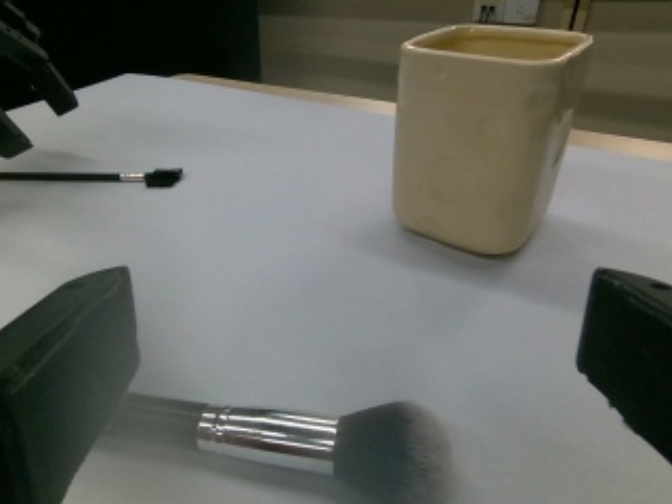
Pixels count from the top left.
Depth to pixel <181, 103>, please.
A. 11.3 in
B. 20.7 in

B. 20.7 in

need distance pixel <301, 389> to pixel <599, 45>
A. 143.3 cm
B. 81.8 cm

A. 143.3 cm

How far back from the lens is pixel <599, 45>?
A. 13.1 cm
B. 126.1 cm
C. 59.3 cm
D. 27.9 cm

B. 126.1 cm

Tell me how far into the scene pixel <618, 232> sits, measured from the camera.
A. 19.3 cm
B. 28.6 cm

B. 28.6 cm

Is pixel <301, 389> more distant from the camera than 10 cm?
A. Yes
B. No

A. Yes

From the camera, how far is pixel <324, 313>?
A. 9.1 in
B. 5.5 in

A. 9.1 in

